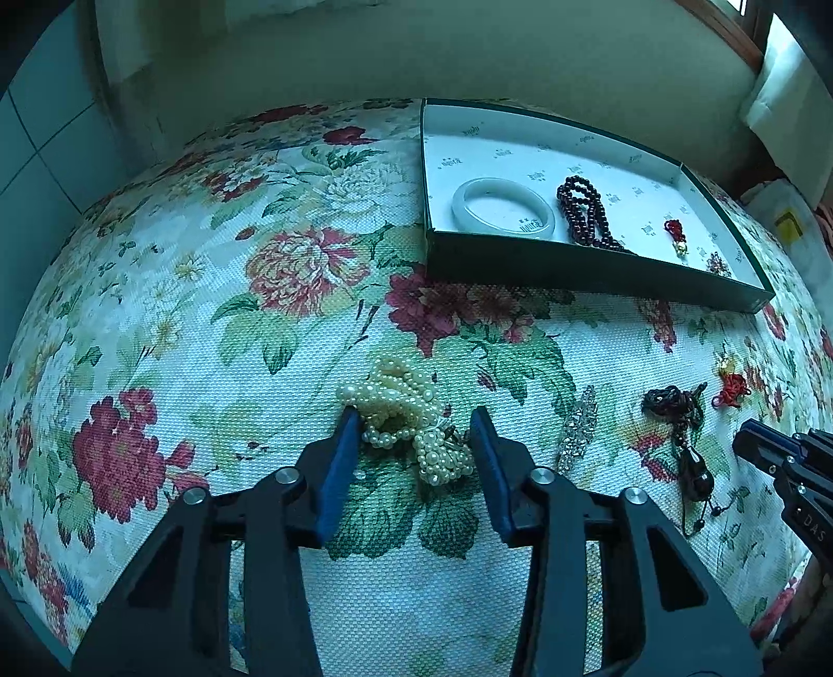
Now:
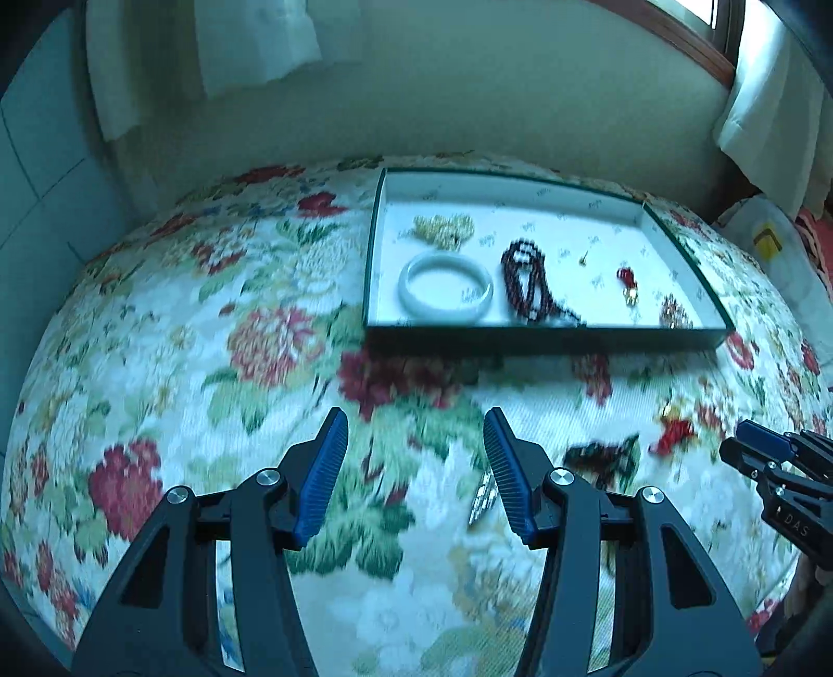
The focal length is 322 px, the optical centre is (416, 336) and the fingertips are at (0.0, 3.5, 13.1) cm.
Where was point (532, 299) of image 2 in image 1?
[594, 234]
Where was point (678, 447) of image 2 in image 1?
[735, 404]
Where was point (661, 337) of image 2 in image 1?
[713, 289]
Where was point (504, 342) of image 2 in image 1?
[579, 271]
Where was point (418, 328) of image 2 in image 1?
[494, 239]
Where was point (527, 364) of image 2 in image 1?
[596, 301]
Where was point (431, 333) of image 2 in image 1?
[508, 250]
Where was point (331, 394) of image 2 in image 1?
[379, 323]
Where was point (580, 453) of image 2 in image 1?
[659, 397]
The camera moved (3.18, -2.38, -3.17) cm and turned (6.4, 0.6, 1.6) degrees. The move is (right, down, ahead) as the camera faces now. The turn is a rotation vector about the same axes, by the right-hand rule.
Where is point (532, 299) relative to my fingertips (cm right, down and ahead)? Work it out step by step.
Same point in image 1: (594, 234)
Lens distortion: too large to triangulate
Depth by eye ≈ 23.1 cm
Right of the camera ≈ 8.8 cm
Down from the camera ≈ -2.9 cm
From the fingertips = (right, down, depth) − fingertips = (8.8, -2.9, 23.1) − (0.0, 3.5, 13.1) = (8.8, -6.4, 10.0) cm
If I closed now, would that point be between the fingertips? no
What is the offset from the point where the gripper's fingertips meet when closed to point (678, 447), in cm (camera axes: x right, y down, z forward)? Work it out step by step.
Same point in image 1: (735, 404)
Lens distortion: too large to triangulate
Depth by eye ≈ 16.3 cm
Right of the camera ≈ 18.9 cm
Down from the camera ≈ 8.0 cm
From the fingertips = (right, down, depth) − fingertips = (18.9, 8.0, 16.3) − (0.0, 3.5, 13.1) = (18.9, 4.5, 3.2) cm
If I closed now, would that point be between the fingertips? no
